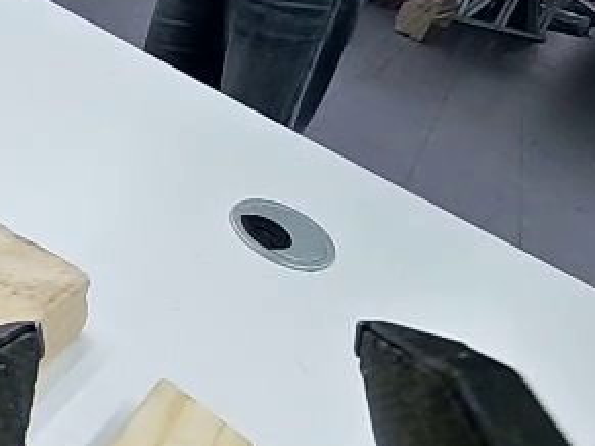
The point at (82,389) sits 0.189 meters from the camera.
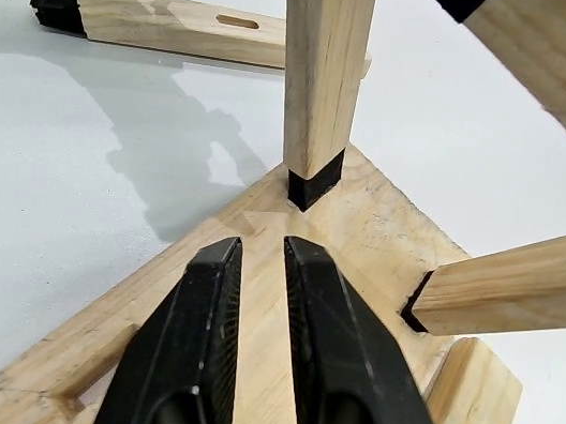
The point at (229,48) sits 0.246 meters from the camera.
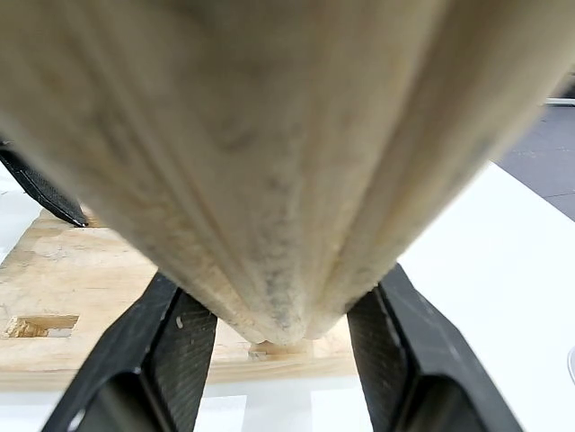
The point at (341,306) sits 0.076 meters from the camera.
